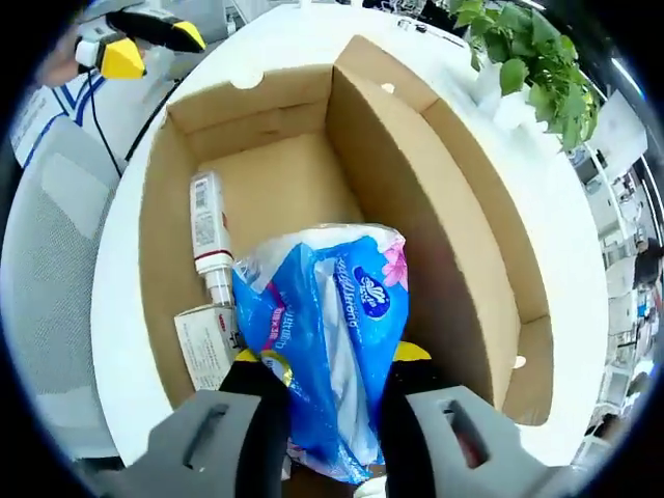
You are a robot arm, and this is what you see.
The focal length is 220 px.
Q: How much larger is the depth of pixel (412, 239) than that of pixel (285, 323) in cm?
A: 5.0
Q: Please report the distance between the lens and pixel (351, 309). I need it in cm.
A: 7.5
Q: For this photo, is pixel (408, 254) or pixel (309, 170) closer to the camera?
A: pixel (408, 254)
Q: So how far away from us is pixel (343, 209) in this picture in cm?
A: 19.4
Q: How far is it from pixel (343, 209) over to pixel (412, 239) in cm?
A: 8.1
